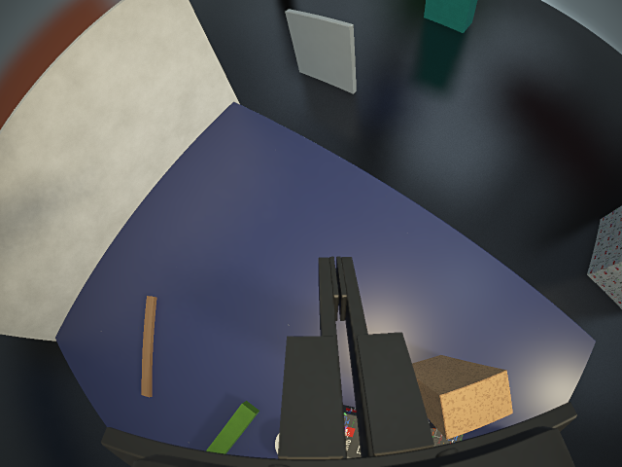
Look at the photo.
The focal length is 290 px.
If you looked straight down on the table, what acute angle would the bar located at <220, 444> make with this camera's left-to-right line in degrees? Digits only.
56
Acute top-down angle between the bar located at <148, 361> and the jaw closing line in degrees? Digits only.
88
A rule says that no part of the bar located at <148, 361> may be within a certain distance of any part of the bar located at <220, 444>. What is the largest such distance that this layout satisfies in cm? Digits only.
14.2
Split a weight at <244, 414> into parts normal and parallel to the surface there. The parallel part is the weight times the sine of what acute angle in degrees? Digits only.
0
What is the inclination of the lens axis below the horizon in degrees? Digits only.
69
